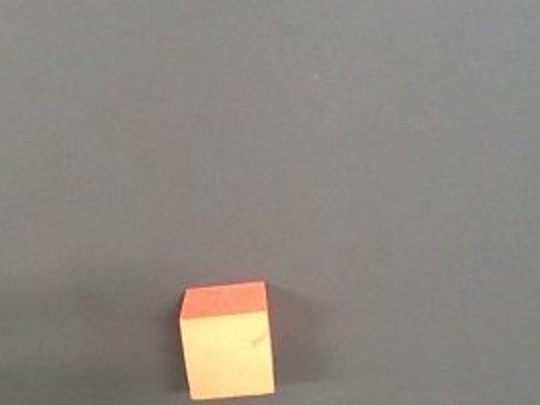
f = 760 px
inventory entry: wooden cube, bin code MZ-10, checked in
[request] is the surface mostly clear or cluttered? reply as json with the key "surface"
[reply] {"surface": "mostly clear"}
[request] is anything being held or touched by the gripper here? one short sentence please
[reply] no, there's no gripper in view and nothing is being held in the picture.
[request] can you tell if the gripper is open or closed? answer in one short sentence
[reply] i can't tell, since the gripper's fingers aren't visible in the photo.
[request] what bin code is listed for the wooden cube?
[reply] bin code MZ-10
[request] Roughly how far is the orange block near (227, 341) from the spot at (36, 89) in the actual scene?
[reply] 22.5 centimetres.
